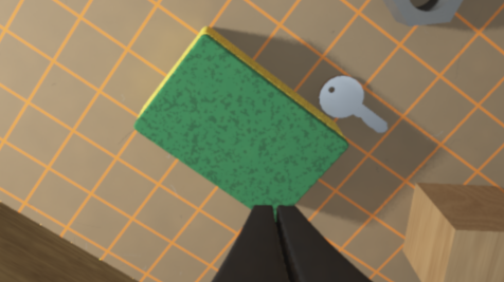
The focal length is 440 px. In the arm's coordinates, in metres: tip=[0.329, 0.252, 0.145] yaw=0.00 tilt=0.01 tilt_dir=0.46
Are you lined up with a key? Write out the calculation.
Key: at (347, 101)
Spot straight below the gripper: (246, 66)
Gap right in the picture ≈ 0.065 m
Gap up in the picture ≈ -0.029 m
Picture right, in the arm's axes = (cos(yaw), sin(yaw)) = (cos(0.00), sin(0.00)) = (1.000, 0.000)
Picture up, in the arm's axes = (-sin(yaw), cos(yaw)) = (0.000, 1.000)
Move = gap right * picture right + gap up * picture up = 0.065 * (1.000, 0.000) + (-0.029) * (0.000, 1.000) = (0.065, -0.029) m
Target = tip + move = (0.329, 0.252) + (0.065, -0.029) = (0.394, 0.223) m
Length of the move = sqrt(0.065^2 + (-0.029)^2) = 0.071 m
Lined up (within 0.02 m)? 0.071 >= 0.02, so no
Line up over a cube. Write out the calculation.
Cube: at (474, 247)
Spot straight below the gripper: (246, 66)
Gap right in the picture ≈ 0.129 m
Gap up in the picture ≈ -0.098 m
Picture right, in the arm's axes = (cos(yaw), sin(yaw)) = (cos(0.00), sin(0.00)) = (1.000, 0.000)
Picture up, in the arm's axes = (-sin(yaw), cos(yaw)) = (0.000, 1.000)
Move = gap right * picture right + gap up * picture up = 0.129 * (1.000, 0.000) + (-0.098) * (0.000, 1.000) = (0.129, -0.098) m
Target = tip + move = (0.329, 0.252) + (0.129, -0.098) = (0.458, 0.154) m
Length of the move = sqrt(0.129^2 + (-0.098)^2) = 0.162 m
Lined up before the move (within 0.02 m)? 0.162 >= 0.02, so no
